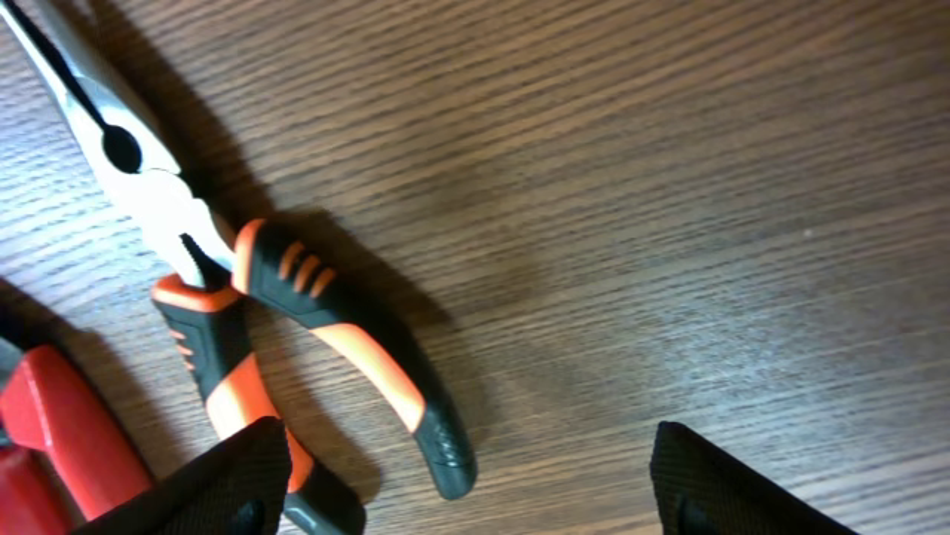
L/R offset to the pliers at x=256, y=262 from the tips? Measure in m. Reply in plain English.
I need to move sideways to line up with the pliers at x=256, y=262, and the move is 0.050 m to the left.

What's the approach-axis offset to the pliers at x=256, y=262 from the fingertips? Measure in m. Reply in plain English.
For the fingertips to be even with the pliers at x=256, y=262, the arm must advance 0.030 m.

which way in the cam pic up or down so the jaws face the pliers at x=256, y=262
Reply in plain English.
In the camera picture, the vertical way to aim at the pliers at x=256, y=262 is up.

